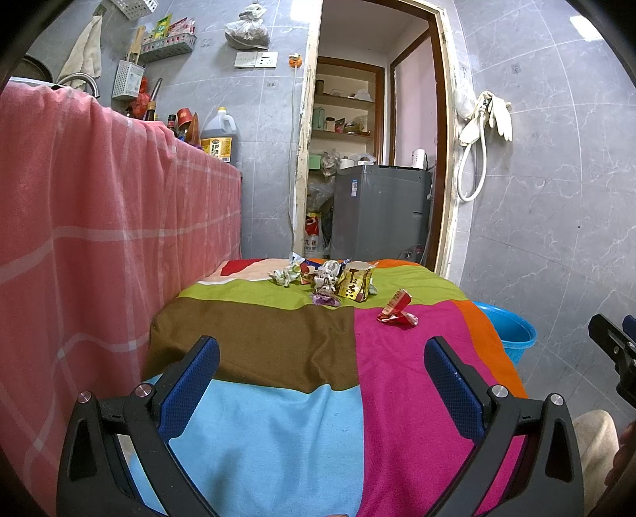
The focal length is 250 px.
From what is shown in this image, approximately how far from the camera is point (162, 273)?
0.27 meters

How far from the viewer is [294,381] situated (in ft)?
0.68

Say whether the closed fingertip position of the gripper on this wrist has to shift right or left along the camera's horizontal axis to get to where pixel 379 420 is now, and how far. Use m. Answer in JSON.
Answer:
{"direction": "right", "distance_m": 0.047}

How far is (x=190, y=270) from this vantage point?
15.15 inches

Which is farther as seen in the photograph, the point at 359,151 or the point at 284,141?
the point at 359,151

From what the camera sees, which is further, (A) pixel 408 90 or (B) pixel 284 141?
(A) pixel 408 90

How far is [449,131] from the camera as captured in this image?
3.051 feet

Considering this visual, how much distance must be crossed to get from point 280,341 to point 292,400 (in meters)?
0.09

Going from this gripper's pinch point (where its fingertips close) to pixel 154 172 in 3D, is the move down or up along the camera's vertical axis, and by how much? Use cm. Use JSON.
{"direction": "up", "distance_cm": 14.2}

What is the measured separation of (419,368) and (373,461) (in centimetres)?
11.7

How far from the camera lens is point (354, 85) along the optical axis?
1910 mm

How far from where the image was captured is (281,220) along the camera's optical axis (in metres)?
0.91

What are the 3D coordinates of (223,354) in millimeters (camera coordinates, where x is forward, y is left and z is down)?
(225, 98, 87)

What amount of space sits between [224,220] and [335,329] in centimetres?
44.7

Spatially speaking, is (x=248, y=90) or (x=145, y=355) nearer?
(x=145, y=355)

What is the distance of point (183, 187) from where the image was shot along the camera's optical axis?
0.30 meters

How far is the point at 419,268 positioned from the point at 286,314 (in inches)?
14.12

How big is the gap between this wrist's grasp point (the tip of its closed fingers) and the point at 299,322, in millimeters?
169

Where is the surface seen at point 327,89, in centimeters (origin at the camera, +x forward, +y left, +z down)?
(188.5, -7.3, -171.2)

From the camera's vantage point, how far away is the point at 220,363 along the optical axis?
0.666 feet

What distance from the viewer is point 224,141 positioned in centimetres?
71.2

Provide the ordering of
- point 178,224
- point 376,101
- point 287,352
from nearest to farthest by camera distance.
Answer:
point 287,352 → point 178,224 → point 376,101

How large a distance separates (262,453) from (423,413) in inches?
5.15

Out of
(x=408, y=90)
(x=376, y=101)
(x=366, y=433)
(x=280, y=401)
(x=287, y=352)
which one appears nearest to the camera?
(x=366, y=433)

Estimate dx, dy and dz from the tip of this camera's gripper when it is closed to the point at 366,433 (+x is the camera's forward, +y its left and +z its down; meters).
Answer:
(0.020, -0.035, 0.089)

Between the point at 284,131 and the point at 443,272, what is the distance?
97.3 cm

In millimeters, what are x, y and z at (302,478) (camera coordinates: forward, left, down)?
(112, 11, 133)
